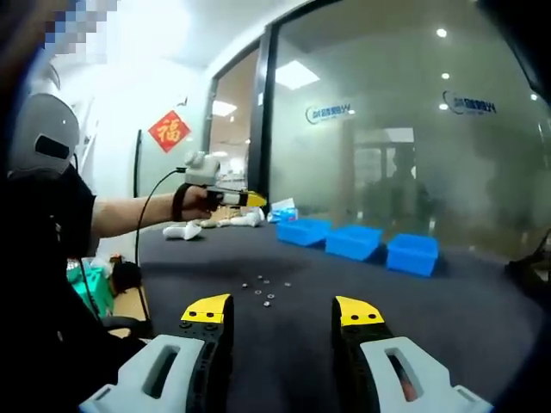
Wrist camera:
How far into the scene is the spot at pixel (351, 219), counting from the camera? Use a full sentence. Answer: The spot at pixel (351, 219) appears at a camera distance of 706 millimetres.
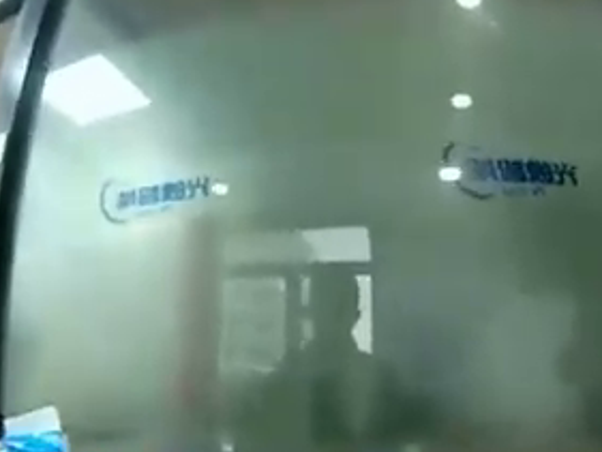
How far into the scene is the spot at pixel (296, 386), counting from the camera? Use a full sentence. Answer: The spot at pixel (296, 386) appears at a camera distance of 658 millimetres.
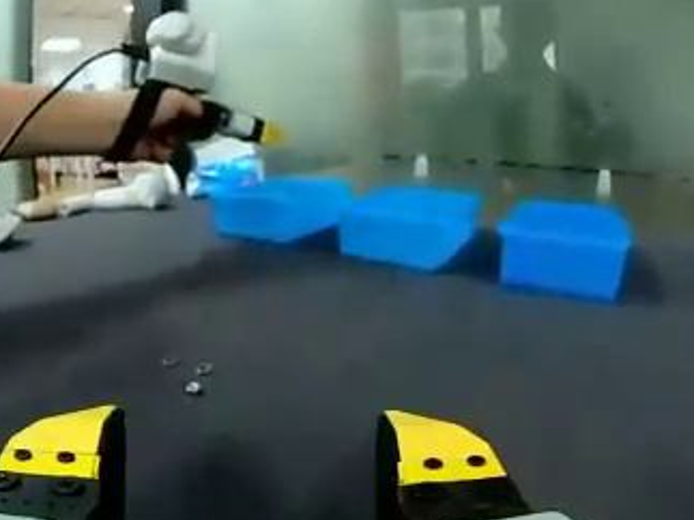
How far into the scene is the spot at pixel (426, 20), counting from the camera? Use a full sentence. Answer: The spot at pixel (426, 20) appears at a camera distance of 627 millimetres.
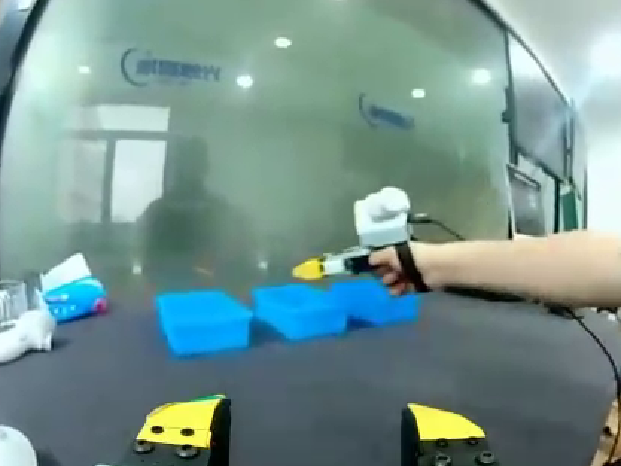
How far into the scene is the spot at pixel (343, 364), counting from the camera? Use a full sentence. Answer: The spot at pixel (343, 364) appears at a camera distance of 428 millimetres.
